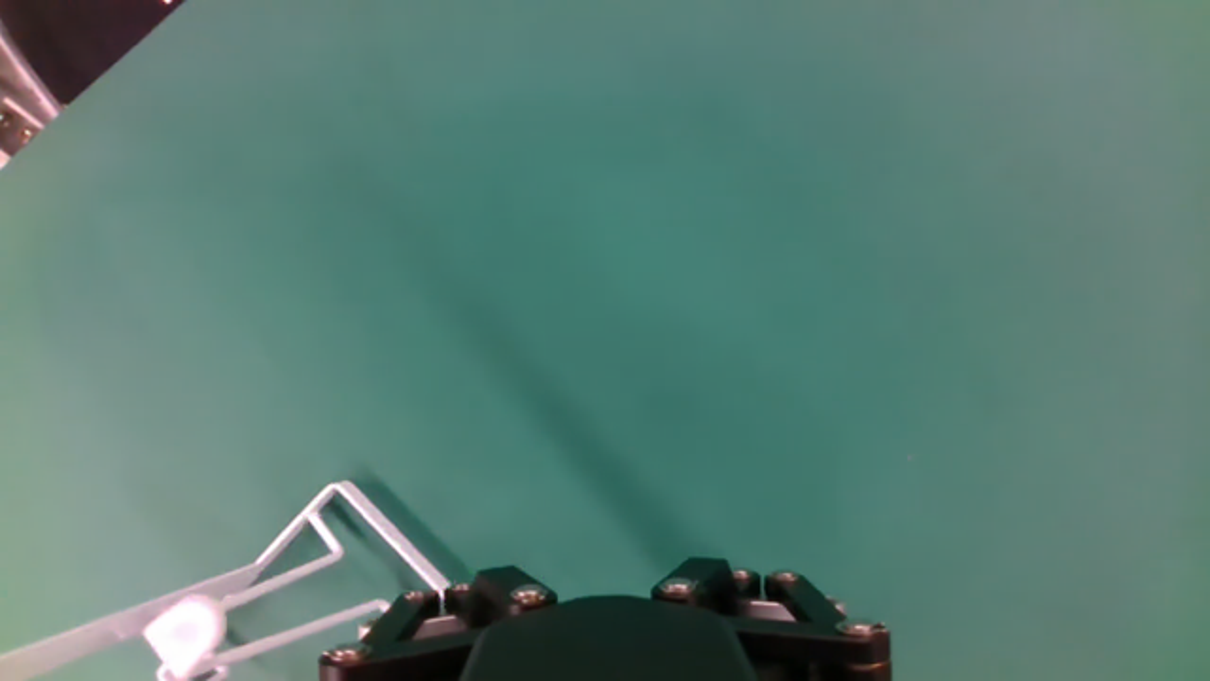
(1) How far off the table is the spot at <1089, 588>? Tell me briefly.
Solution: Its height is 0.0cm.
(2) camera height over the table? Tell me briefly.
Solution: It's 41.4cm up.
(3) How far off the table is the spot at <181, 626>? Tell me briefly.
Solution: It's 16.3cm up.
